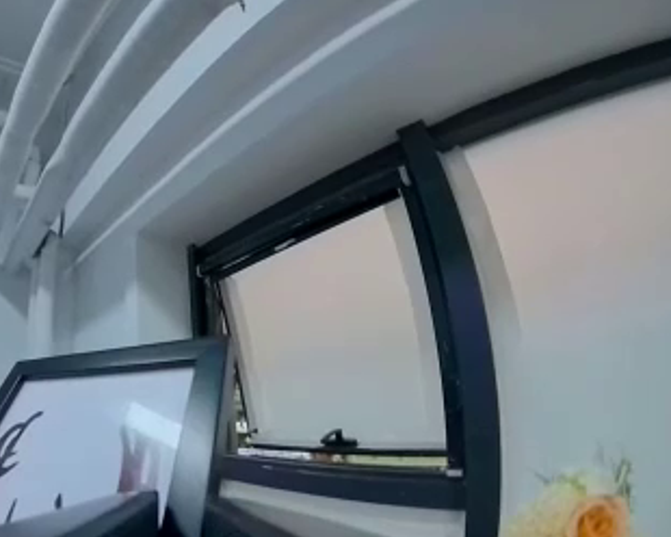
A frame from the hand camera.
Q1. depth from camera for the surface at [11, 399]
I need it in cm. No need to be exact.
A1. 10

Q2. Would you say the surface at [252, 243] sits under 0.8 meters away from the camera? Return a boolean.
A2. false

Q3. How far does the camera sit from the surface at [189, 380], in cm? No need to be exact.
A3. 12

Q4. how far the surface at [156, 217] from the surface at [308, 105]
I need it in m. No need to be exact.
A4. 0.63

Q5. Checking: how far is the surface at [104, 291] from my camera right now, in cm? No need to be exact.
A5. 115

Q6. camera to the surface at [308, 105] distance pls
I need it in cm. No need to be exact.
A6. 80

